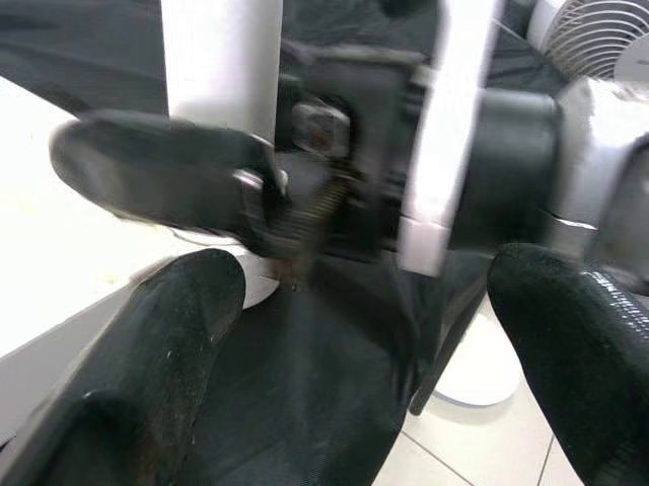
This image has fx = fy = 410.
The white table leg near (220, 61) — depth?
109 mm

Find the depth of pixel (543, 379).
76 mm

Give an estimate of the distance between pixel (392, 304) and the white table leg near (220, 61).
122 mm

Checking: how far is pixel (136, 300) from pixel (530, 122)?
93 mm

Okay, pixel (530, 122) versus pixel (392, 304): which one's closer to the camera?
Pixel (530, 122)

